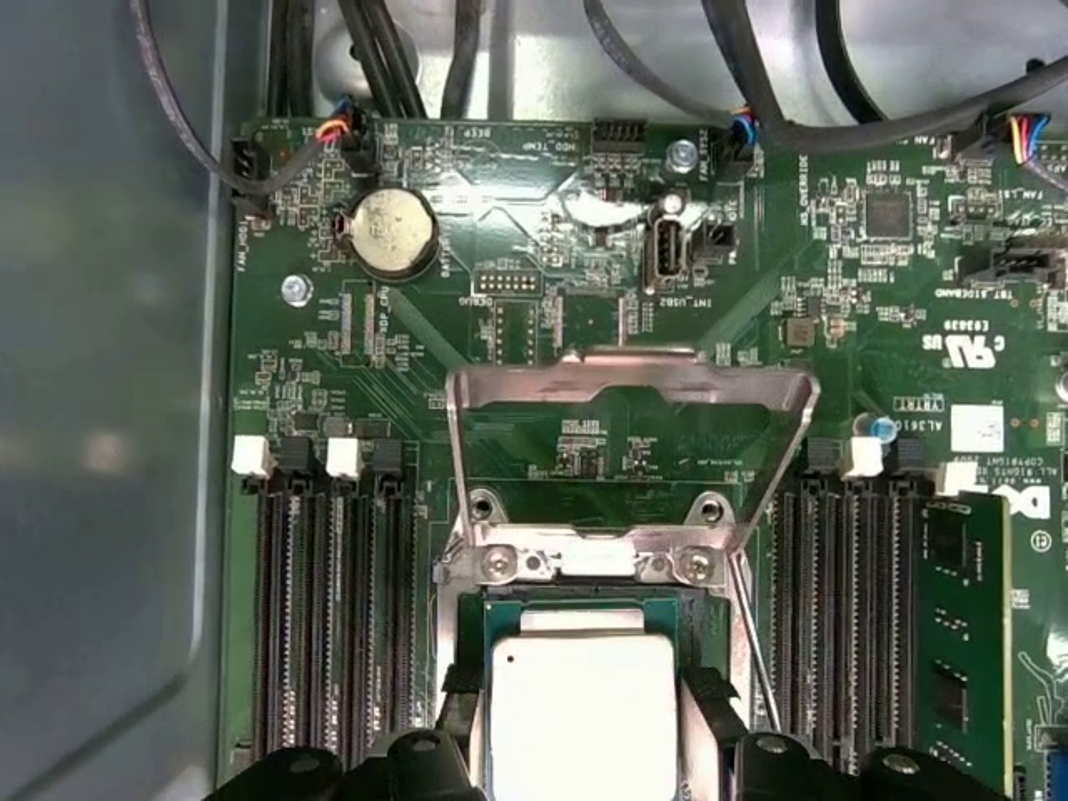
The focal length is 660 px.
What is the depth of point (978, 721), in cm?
13.4
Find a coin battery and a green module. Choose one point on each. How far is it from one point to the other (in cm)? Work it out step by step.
Coin battery: pixel (394, 229), depth ≈ 15.7 cm
Green module: pixel (960, 634), depth ≈ 14.0 cm
Gap across the image ≈ 15.4 cm
Depth gap = 15.7 − 14.0 = 1.7 cm
Straight-line distance = √(gap across the image² + depth gap²) = √(15.4² + 1.7²) = 15.5 cm
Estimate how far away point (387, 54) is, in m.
0.174
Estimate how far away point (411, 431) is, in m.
0.161
